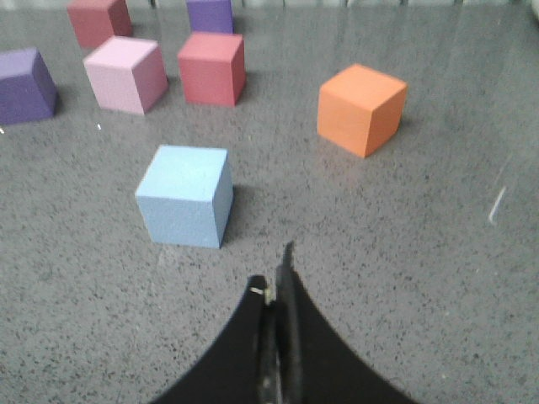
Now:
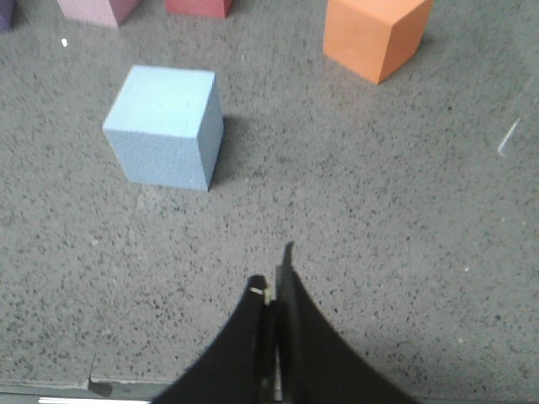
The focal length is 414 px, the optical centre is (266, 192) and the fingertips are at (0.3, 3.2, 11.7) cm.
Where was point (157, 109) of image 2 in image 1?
[179, 179]
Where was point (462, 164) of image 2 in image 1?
[439, 224]
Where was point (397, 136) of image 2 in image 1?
[383, 201]
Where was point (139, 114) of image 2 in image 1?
[165, 183]
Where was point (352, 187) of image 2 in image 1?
[344, 244]
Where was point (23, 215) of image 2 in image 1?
[59, 271]
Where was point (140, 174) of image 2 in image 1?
[162, 234]
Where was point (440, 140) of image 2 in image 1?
[419, 204]
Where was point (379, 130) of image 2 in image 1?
[366, 196]
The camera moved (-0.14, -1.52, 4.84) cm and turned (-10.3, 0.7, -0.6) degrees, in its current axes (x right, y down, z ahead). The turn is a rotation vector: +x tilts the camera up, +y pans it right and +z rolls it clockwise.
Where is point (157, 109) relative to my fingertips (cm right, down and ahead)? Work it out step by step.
Same point in image 1: (179, 179)
Lens distortion: small
With the camera's turn undone = (179, 179) rotated by (10.3, -0.7, 0.6) degrees = (172, 102)
Disparity in x = 172 − 157 = 15 px
Pixels from centre = 172 − 266 = -94 px
Depth = (focal length × move right − pixels from centre × move ahead) ÷ disparity = (414 × (-0.14) − (-94) × 4.84) ÷ 15 = (-57.96 − (-454.96)) ÷ 15 = 397 ÷ 15 = 26.5 cm
Right of the camera = (x − centre x) × depth ÷ focal length = (157 − 266) × 26.5 ÷ 414 = -7.0 cm
Down from the camera = (y − centre y) × depth ÷ focal length = (109 − 192) × 26.5 ÷ 414 = -5.3 cm
Offset = (right, down, depth) − fingertips = (-7.0, -5.3, 26.5) − (0.3, 3.2, 11.7) = (-7.3, -8.5, 14.8) cm
If I closed now, would that point be between the fingertips? no
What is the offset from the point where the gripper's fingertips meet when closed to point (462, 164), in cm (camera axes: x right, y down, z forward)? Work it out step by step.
Same point in image 1: (439, 224)
Lens distortion: small
With the camera's turn undone = (439, 224) rotated by (10.3, -0.7, 0.6) degrees = (433, 151)
Disparity in x = 433 − 462 = -29 px
Pixels from centre = 433 − 266 = 167 px
Depth = (focal length × move right − pixels from centre × move ahead) ÷ disparity = (414 × (-0.14) − 167 × 4.84) ÷ (-29) = (-57.96 − 808.28) ÷ (-29) = -866.24 ÷ (-29) = 29.9 cm
Right of the camera ≈ 14.0 cm
Down from the camera ≈ -2.0 cm
Offset = (right, down, depth) − fingertips = (14.0, -2.0, 29.9) − (0.3, 3.2, 11.7) = (13.7, -5.2, 18.2) cm
If I closed now, would that point be between the fingertips? no
